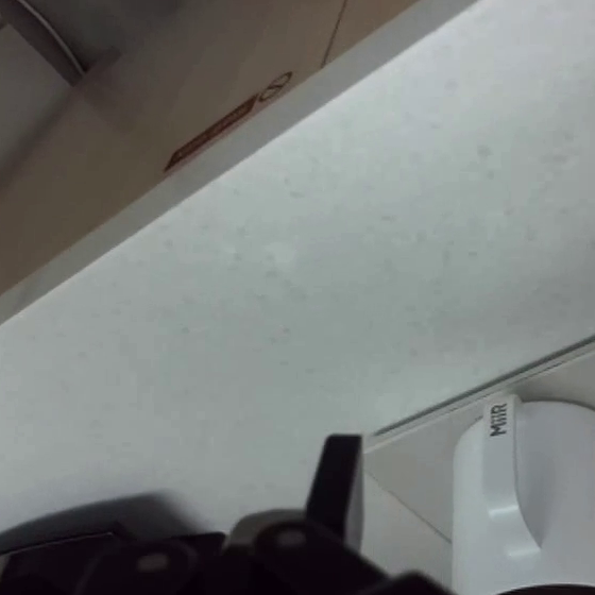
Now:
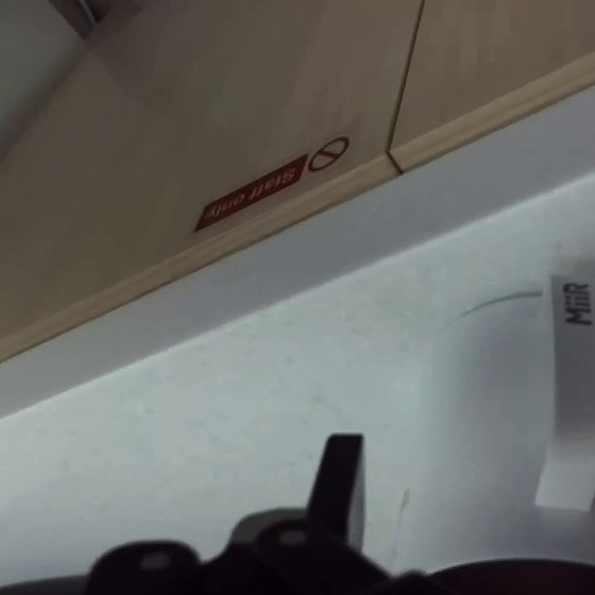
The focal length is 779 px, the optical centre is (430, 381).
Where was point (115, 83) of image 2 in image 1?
[99, 107]
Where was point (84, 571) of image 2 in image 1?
[82, 502]
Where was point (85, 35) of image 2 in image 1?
[73, 82]
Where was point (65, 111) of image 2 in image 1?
[55, 139]
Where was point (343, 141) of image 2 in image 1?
[287, 75]
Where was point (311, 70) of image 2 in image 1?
[265, 41]
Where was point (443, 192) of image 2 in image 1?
[357, 61]
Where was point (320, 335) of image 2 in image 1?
[266, 202]
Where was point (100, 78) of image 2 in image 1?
[86, 108]
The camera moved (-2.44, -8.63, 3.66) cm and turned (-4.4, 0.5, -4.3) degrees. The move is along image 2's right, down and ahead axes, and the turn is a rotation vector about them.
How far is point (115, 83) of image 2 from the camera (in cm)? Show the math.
In image 1: (99, 107)
Lens distortion: small
Without the rotation = (99, 107) rotated by (4.4, -0.5, 4.3) degrees = (105, 11)
Parallax in y = 11 - 83 = -72 px
Pixels from centre = 11 - 381 = -370 px
Depth = (focal length × move down - pixels from centre × move ahead) / parallax = (779 × (-8.63) - (-370) × 3.66) / (-72) = (-6722.77 - (-1354.2)) / (-72) = -5368.57 / (-72) = 74.6 cm
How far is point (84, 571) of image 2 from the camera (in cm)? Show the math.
In image 1: (82, 502)
Lens distortion: small
Without the rotation = (82, 502) rotated by (4.4, -0.5, 4.3) degrees = (71, 415)
Parallax in y = 415 - 571 = -156 px
Pixels from centre = 415 - 381 = 34 px
Depth = (focal length × move down - pixels from centre × move ahead) / parallax = (779 × (-8.63) - 34 × 3.66) / (-156) = (-6722.77 - 124.44) / (-156) = -6847.21 / (-156) = 43.9 cm
